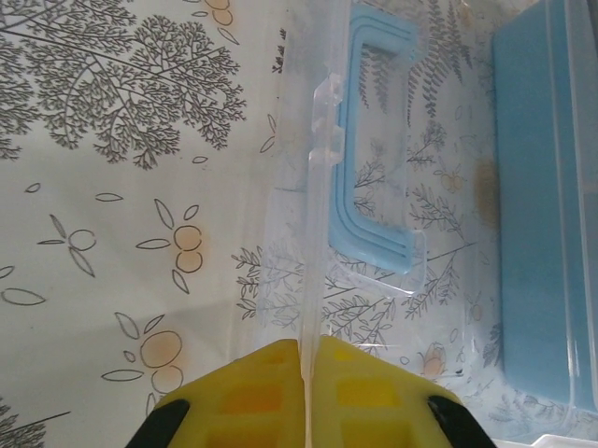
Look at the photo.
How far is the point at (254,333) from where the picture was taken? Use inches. Roughly 5.3 inches from the viewpoint.
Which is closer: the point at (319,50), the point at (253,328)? The point at (253,328), I think.
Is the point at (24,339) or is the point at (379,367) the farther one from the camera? The point at (24,339), I'd say.
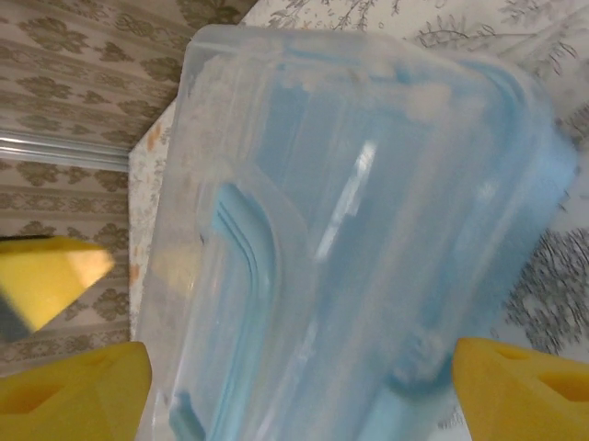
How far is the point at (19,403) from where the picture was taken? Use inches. Roughly 2.7 inches from the viewpoint.
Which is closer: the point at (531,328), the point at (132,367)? The point at (132,367), I think.
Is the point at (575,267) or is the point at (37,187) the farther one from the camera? The point at (37,187), I'd say.
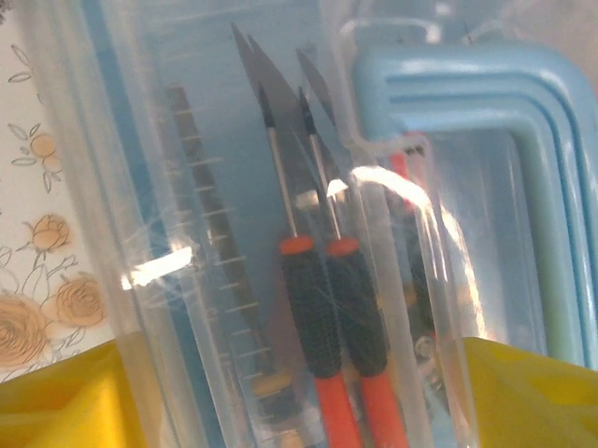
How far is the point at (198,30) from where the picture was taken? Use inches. Roughly 5.2 inches from the viewpoint.
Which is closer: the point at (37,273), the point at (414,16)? The point at (414,16), I think.
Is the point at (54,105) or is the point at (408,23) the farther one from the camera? The point at (54,105), I'd say.
